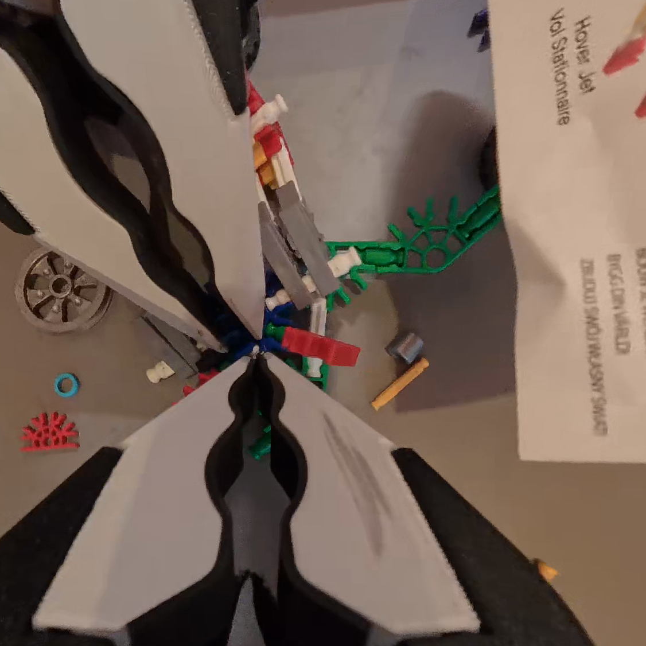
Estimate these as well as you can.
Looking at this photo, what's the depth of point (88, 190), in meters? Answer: 0.117 m
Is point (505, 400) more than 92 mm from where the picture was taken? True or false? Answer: true
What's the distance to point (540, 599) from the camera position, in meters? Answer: 0.066 m
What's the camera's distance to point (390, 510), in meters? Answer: 0.079 m
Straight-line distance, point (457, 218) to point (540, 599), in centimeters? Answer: 13.1 cm
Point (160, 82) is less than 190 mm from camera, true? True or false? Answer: true
